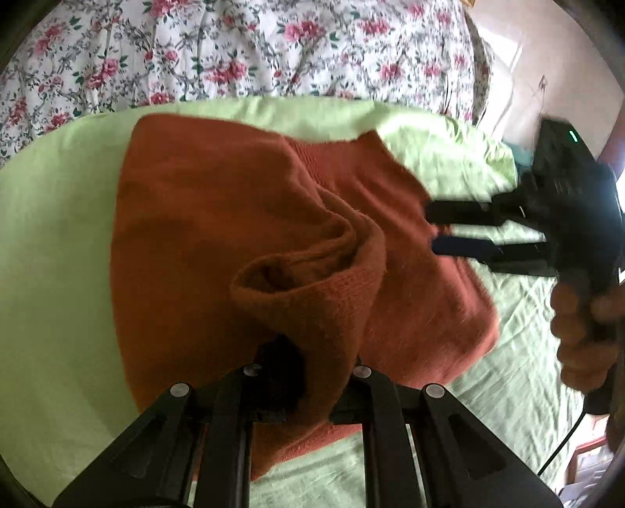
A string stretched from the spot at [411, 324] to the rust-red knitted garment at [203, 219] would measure 16.4 centimetres.
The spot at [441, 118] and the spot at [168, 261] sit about 52.4 centimetres from each other.
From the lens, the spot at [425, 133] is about 35.0 centimetres away.
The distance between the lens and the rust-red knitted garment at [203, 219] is 14.1 centimetres.
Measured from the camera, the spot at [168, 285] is 12.1 centimetres away.
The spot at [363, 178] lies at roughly 24.4 centimetres from the camera.
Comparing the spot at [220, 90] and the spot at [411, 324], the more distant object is the spot at [220, 90].
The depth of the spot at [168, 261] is 12.7 centimetres.
